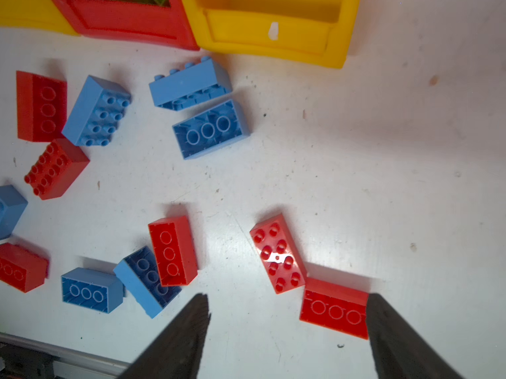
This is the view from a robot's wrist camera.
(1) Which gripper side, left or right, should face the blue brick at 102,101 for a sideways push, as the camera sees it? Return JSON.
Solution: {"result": "left"}
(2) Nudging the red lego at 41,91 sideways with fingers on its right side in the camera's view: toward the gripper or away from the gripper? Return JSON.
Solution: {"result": "away from the gripper"}
